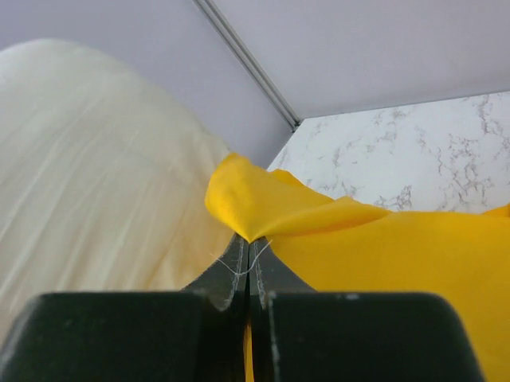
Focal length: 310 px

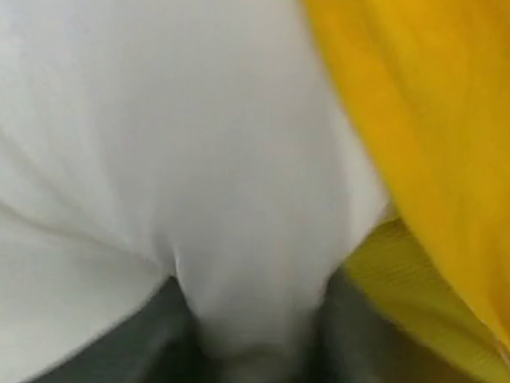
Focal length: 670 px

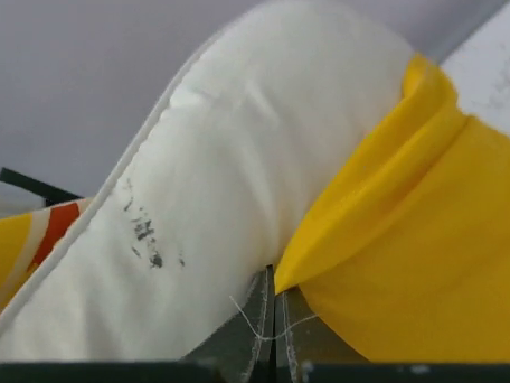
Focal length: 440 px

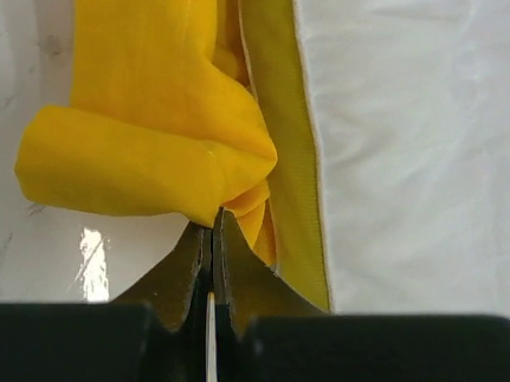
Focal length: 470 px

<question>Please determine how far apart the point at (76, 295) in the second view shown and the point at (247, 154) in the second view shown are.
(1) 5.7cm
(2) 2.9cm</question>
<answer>1</answer>
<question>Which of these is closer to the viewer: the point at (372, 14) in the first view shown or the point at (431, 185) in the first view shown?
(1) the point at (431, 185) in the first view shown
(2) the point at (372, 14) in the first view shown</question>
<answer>1</answer>
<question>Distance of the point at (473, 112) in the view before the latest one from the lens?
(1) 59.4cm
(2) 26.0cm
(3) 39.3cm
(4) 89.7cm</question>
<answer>1</answer>
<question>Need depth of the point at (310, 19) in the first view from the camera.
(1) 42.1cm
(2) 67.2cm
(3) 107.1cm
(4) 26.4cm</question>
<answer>2</answer>
